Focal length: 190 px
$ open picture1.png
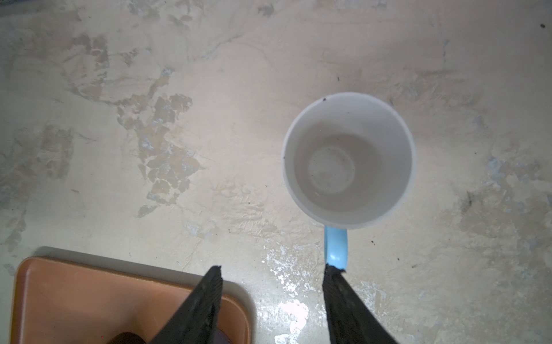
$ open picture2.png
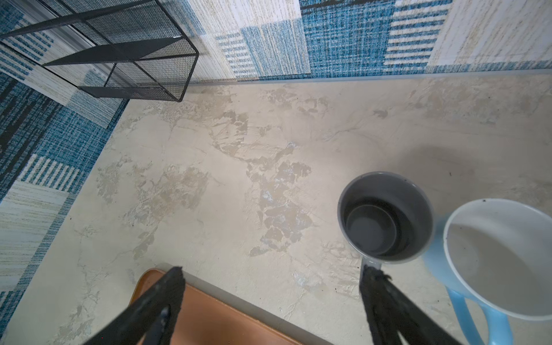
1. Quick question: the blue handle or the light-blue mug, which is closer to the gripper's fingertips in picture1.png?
blue handle
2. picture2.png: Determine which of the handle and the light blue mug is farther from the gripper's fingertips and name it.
light blue mug
